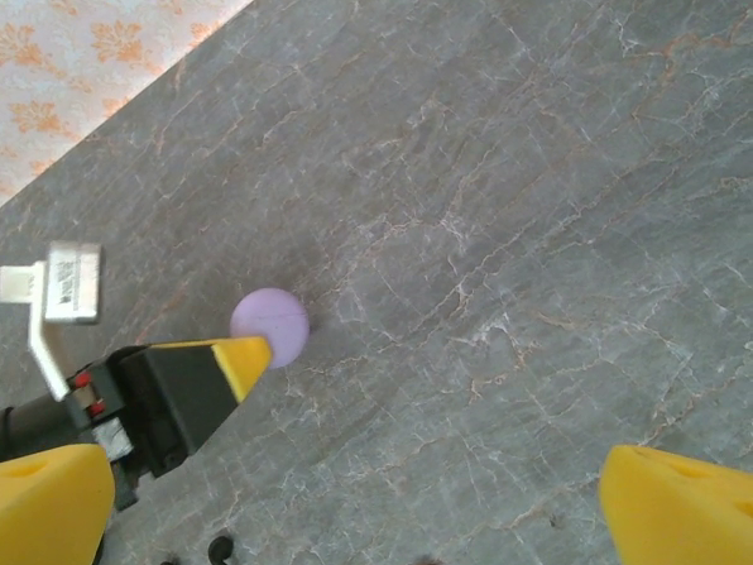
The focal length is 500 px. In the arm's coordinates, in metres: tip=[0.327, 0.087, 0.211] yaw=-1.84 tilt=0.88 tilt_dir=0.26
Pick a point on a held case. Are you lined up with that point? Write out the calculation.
Held case: at (271, 321)
Where the gripper would land, going straight down: (551, 437)
Gap right in the image ≈ -0.143 m
Gap up in the image ≈ 0.067 m
Image right, in the arm's axes = (cos(yaw), sin(yaw)) = (cos(-1.84), sin(-1.84)) = (-0.266, -0.964)
Image up, in the arm's axes = (-sin(yaw), cos(yaw)) = (0.964, -0.266)
Move = gap right × image right + gap up × image up = -0.143 × (-0.266, -0.964) + 0.067 × (0.964, -0.266) = (0.103, 0.120) m
Target = tip + move = (0.327, 0.087) + (0.103, 0.120) = (0.430, 0.207) m
Length of the move = √(0.103² + 0.120²) = 0.158 m
Lined up (within 0.02 m)? 0.158 ≥ 0.02, so no
